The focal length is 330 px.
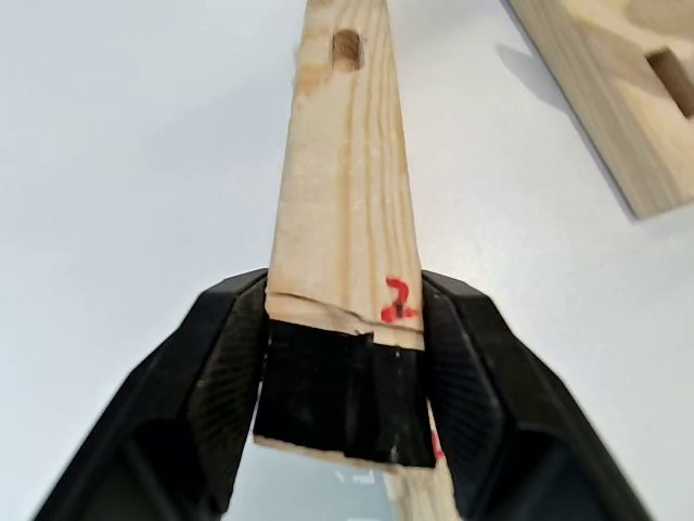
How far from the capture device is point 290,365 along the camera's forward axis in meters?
0.08

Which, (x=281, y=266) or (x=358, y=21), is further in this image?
(x=358, y=21)

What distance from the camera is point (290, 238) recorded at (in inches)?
3.50

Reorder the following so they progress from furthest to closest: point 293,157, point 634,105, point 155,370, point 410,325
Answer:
point 634,105
point 293,157
point 410,325
point 155,370

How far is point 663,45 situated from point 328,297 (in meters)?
0.20

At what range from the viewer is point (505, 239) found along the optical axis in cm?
15.6

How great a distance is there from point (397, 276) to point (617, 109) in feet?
0.47

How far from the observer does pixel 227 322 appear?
0.216 ft

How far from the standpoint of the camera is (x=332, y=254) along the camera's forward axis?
0.09 metres

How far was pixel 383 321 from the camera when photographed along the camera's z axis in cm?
7.9

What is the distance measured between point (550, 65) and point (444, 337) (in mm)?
175

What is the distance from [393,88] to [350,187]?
0.145 feet

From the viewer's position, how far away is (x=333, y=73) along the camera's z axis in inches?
4.49

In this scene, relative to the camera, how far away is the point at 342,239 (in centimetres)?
8.8

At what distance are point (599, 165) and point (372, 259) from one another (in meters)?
0.14

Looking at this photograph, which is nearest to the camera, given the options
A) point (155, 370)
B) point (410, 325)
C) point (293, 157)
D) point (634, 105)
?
point (155, 370)

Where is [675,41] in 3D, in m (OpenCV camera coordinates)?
(0.150, -0.104, 0.144)

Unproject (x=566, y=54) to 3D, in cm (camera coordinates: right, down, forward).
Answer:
(10.7, -10.4, 15.8)

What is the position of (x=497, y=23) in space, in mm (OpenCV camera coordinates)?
(82, -132, 177)

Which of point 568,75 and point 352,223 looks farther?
point 568,75

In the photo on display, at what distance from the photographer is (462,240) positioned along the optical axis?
158mm

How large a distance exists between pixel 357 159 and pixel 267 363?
64 mm
